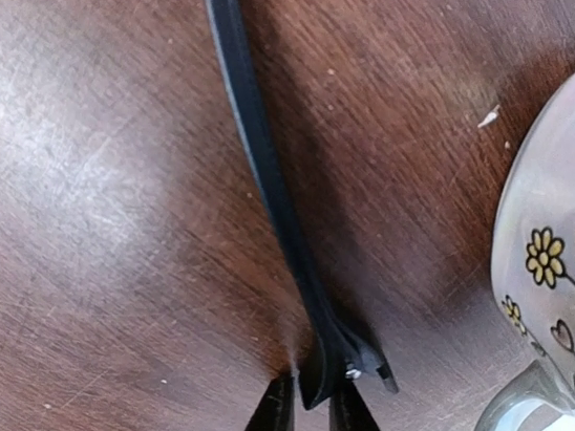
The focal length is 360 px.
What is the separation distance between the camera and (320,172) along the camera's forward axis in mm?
66

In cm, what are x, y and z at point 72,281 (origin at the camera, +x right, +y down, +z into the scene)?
(-5.0, 1.6, 7.2)

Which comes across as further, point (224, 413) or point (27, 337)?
point (224, 413)

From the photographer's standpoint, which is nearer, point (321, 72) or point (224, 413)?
point (321, 72)

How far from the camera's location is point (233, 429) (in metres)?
0.108

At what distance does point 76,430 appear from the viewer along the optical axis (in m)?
0.106

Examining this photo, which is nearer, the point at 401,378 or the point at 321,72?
the point at 321,72

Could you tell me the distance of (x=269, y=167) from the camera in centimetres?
6.2

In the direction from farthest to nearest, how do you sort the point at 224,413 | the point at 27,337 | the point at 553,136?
the point at 224,413
the point at 27,337
the point at 553,136

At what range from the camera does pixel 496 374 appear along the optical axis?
0.115 meters

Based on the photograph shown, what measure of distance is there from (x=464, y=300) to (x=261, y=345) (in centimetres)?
5.6

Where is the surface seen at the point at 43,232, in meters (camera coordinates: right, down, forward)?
(-0.053, 0.004, 0.065)

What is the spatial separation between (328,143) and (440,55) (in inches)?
1.07

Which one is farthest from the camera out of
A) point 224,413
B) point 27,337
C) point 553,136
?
point 224,413

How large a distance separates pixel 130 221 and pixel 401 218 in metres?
0.056

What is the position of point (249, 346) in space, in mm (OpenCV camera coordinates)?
(-10, 33, 87)

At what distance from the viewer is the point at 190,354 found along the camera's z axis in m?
0.087

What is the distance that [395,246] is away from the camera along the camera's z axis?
3.01 inches

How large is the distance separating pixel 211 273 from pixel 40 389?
8.6 cm

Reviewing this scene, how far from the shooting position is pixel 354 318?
85 millimetres

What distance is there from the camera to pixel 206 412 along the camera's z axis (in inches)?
3.98

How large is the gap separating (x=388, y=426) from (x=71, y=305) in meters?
0.119

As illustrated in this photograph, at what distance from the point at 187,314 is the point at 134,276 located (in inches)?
0.61
